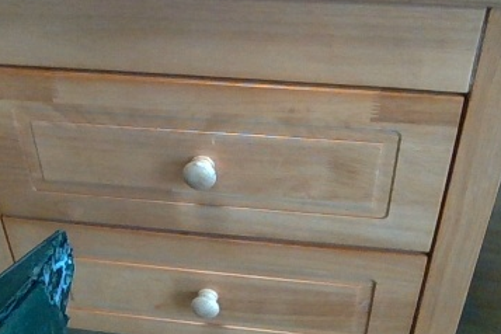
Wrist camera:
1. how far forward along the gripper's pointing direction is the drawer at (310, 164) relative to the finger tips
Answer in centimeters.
Around 27.2 centimeters to go.
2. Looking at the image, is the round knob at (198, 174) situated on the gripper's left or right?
The round knob at (198, 174)? left.
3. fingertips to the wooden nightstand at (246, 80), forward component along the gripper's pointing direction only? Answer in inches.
10.9 inches in the pointing direction.
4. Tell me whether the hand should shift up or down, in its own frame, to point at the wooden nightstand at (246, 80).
To aim directly at the wooden nightstand at (246, 80), the end effector must shift, in its own frame, down.
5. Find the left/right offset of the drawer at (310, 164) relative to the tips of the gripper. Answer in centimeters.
4.0 centimeters to the right to line up with the drawer at (310, 164).
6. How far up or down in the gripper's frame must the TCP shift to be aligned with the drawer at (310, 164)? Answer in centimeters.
For the arm to point straight at the drawer at (310, 164), its up/down shift in the end effector's frame is 17.1 centimeters down.
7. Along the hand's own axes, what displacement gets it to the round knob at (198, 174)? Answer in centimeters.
The TCP reaches the round knob at (198, 174) after a tool-frame translation of 4.4 centimeters to the left, 17.6 centimeters down and 26.6 centimeters forward.
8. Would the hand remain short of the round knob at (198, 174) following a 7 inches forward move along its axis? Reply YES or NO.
YES.
